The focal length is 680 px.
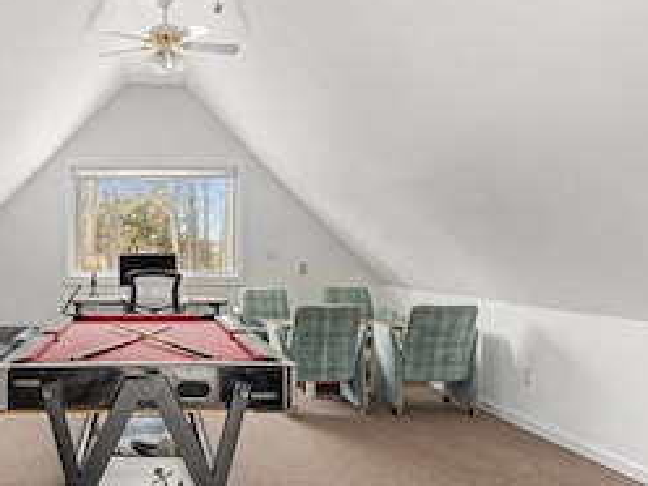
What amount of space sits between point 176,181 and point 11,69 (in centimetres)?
356

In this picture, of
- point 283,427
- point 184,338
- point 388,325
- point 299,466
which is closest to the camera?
point 184,338

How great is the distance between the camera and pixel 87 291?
6.90 metres

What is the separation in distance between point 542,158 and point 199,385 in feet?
6.29

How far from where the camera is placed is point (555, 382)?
191 inches

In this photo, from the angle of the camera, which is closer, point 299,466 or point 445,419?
point 299,466

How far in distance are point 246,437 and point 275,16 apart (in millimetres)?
2605

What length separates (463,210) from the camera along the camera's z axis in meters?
4.44

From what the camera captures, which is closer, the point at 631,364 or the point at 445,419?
the point at 631,364

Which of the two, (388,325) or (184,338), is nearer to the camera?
(184,338)

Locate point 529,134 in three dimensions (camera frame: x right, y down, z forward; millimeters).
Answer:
(829, -461, 3377)

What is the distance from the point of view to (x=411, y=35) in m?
3.37

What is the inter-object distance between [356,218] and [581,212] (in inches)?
104

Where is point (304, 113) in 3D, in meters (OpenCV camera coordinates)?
(-0.20, -0.91, 5.01)

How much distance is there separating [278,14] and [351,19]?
65 centimetres

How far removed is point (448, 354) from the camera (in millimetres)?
5459

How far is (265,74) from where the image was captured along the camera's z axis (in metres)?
4.98

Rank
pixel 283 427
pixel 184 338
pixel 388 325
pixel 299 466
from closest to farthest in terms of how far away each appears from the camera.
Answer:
1. pixel 184 338
2. pixel 299 466
3. pixel 283 427
4. pixel 388 325

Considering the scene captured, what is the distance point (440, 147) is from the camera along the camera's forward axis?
400 centimetres

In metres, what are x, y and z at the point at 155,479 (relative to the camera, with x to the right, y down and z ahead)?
(-0.82, 1.14, 3.11)

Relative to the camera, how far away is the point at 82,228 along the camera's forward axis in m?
7.12

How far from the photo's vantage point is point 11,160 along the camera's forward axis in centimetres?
537

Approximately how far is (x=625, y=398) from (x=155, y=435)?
2603mm
